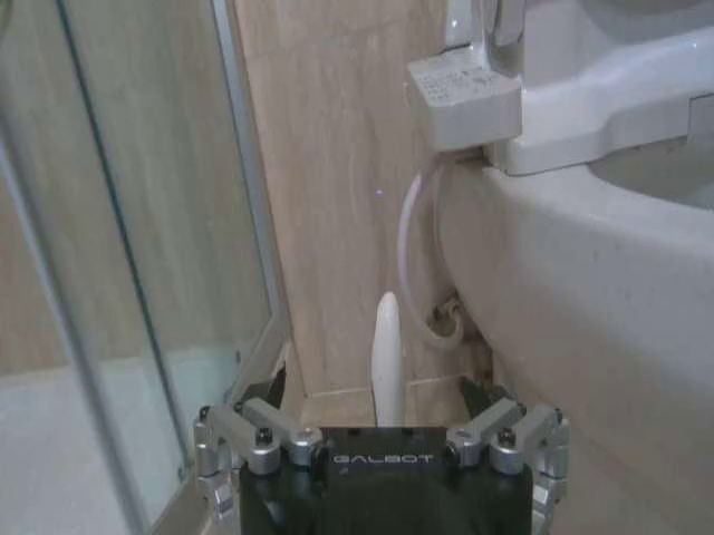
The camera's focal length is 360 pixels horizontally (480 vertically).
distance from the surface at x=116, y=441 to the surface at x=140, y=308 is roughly 110 mm
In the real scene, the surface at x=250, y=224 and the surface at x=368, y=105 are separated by 282 mm, point to point.
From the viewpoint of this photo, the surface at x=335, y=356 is 747 mm away.
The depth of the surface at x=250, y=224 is 702 mm.
